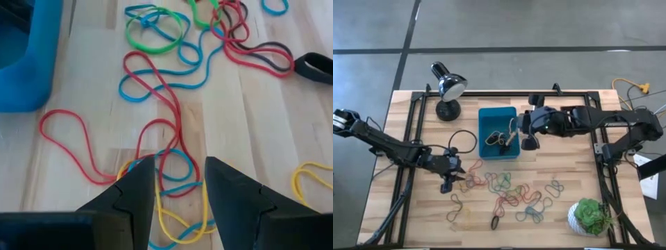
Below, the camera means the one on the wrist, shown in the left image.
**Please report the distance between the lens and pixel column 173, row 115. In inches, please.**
Roughly 8.1 in

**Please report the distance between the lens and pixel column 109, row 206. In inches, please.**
Roughly 2.3 in

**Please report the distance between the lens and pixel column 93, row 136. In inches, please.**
Roughly 7.3 in

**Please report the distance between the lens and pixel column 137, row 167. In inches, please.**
Roughly 3.5 in

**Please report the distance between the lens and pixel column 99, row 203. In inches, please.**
Roughly 2.4 in

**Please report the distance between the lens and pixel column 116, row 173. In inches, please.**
Roughly 7.0 in

